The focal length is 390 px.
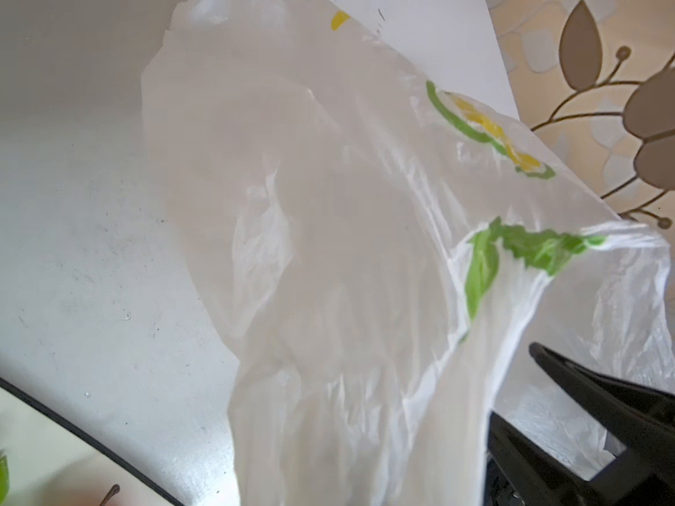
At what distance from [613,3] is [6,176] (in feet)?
2.267

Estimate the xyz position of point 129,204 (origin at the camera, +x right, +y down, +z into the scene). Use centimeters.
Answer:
(-15.1, -3.2, 29.1)

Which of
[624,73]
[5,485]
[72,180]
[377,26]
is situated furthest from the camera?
[624,73]

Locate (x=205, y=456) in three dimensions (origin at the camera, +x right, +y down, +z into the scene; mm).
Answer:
(-101, 146, 296)

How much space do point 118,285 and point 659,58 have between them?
0.666 metres

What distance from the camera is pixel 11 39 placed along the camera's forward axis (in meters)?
0.266

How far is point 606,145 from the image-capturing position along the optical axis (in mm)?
576

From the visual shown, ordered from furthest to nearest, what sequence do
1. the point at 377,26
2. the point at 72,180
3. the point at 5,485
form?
the point at 377,26, the point at 72,180, the point at 5,485

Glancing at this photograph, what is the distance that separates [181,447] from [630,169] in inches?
26.04

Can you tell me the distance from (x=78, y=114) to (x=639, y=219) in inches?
27.58

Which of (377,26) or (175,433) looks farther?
(377,26)

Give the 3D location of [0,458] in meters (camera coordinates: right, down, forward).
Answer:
(-0.196, 0.112, 0.230)

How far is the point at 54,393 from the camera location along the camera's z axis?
25.3 centimetres

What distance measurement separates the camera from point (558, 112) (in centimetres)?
61.1

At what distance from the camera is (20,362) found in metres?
0.246

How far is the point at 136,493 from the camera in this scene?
263 mm

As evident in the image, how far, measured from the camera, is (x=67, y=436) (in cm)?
24.8

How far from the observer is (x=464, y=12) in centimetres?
54.4

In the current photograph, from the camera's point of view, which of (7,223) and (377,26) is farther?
(377,26)

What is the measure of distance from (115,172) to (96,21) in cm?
10.4

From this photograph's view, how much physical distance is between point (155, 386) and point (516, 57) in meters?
0.675

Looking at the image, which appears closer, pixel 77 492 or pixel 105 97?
pixel 77 492

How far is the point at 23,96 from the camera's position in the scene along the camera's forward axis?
0.266 meters
